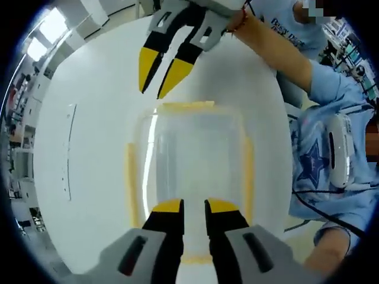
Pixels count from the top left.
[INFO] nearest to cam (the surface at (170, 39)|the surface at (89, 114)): the surface at (170, 39)
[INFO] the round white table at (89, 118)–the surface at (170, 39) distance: 0.280 m
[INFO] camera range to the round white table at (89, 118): 0.237 m
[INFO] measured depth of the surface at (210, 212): 0.085 m
